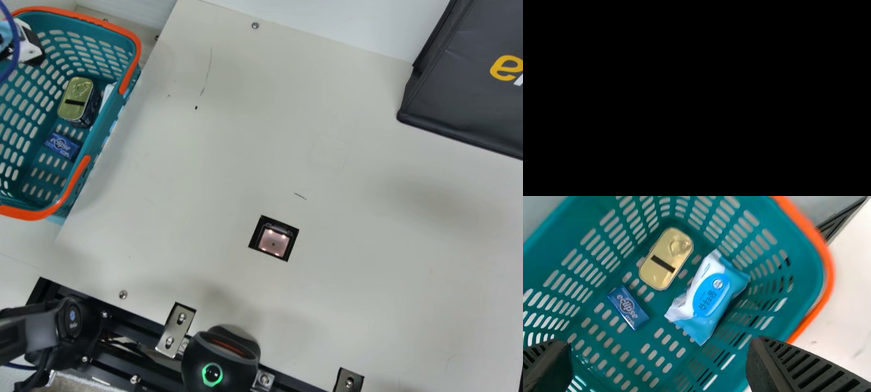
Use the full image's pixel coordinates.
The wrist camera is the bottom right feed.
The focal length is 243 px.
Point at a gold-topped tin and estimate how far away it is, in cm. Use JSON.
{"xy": [666, 259], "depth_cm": 39.6}
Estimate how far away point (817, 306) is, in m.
0.251
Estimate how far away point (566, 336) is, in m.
0.437
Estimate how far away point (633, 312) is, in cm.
42.0
